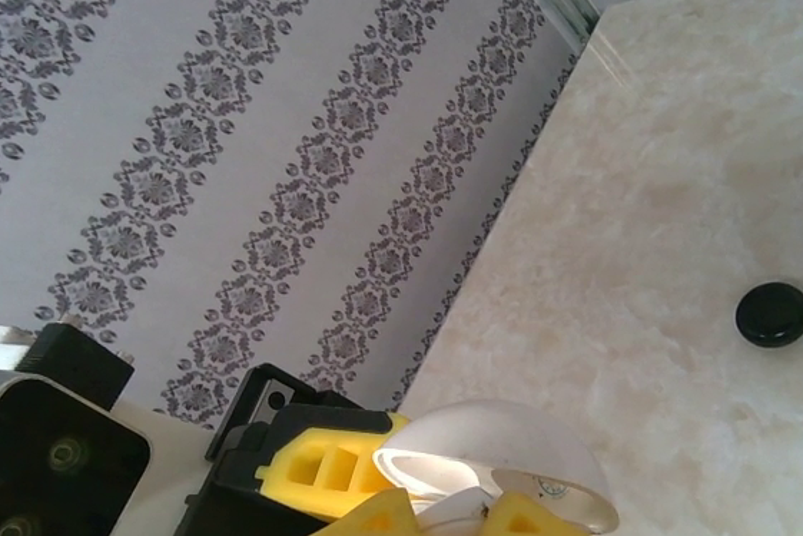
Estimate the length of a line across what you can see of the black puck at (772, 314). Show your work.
Physical size ≈ 4.8 cm
Edges: (758, 285), (788, 344)
Size in pixels = √((788 − 758)² + (344 − 285)²) = 66 px
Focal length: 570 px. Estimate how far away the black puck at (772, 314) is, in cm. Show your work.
Depth = focal length × physical size / size in pixels = 570 × 4.8 / 66 = 41.5 cm
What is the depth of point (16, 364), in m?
0.134
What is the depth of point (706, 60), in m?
0.570
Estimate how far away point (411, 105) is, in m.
0.680
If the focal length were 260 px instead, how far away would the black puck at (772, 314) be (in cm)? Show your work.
Depth = focal length × physical size / size in pixels = 260 × 4.8 / 66 = 18.9 cm
